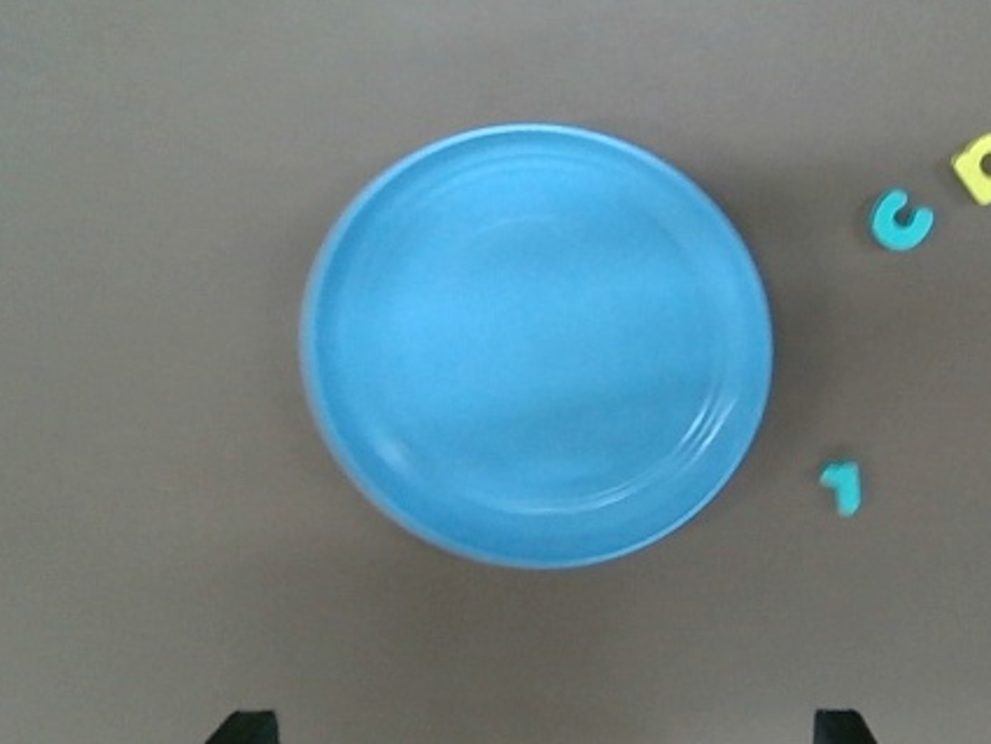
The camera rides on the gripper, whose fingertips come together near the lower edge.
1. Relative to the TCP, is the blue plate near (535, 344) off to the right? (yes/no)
no
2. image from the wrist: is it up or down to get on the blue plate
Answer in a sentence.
To aim directly at the blue plate, the end effector must shift, in its own camera frame, up.
